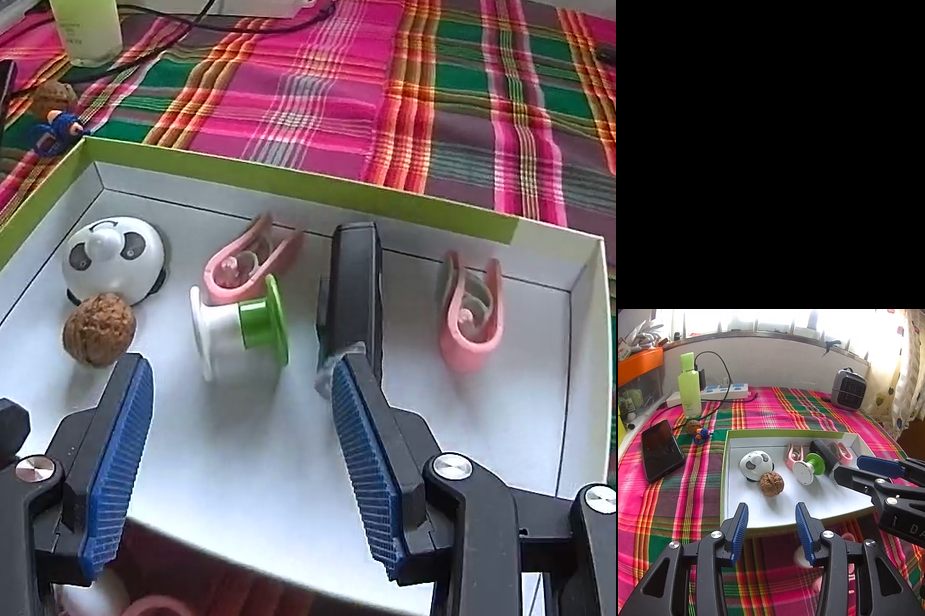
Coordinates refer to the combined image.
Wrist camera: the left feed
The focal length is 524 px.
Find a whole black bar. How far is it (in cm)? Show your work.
Pixel: (354, 297)
Edges: (320, 302), (381, 302)
Apparent span = 381 − 320 = 61 px
True span ≈ 2.2 cm
Depth = focal length × true span / apparent span = 524 × 2.2 / 61 = 18.9 cm
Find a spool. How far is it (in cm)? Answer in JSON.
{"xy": [242, 327], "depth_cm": 17.7}
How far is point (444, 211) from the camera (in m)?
0.192
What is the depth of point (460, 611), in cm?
4.8
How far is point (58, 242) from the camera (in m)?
0.246
